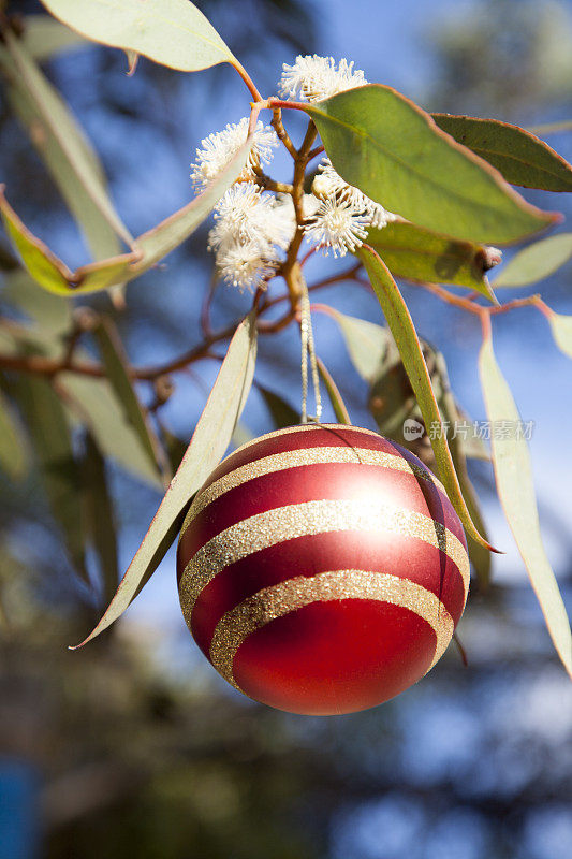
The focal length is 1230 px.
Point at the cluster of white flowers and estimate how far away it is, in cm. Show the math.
Position in the image: (273, 214)
Endpoints: (243, 289), (331, 57)
Apparent size = √((331 − 243)² + (289 − 57)²) = 248 px
Real size ≈ 6.9 cm
Distance = focal length × real size / apparent size = 1230 × 6.9 / 248 = 34.2 cm
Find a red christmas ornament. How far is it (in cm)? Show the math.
Position in the image: (323, 568)
Endpoints: (224, 461), (420, 678)
Apparent size = √((420 − 224)² + (678 − 461)²) = 292 px
Real size ≈ 7.6 cm
Distance = focal length × real size / apparent size = 1230 × 7.6 / 292 = 32.0 cm
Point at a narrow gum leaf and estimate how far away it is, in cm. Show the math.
Position in the image: (191, 468)
Endpoints: (82, 645), (252, 314)
Apparent size = √((252 − 82)² + (645 − 314)²) = 372 px
Real size ≈ 10.3 cm
Distance = focal length × real size / apparent size = 1230 × 10.3 / 372 = 34.1 cm
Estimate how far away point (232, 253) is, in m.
0.36
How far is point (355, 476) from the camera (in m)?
0.32
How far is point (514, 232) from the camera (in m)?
0.27
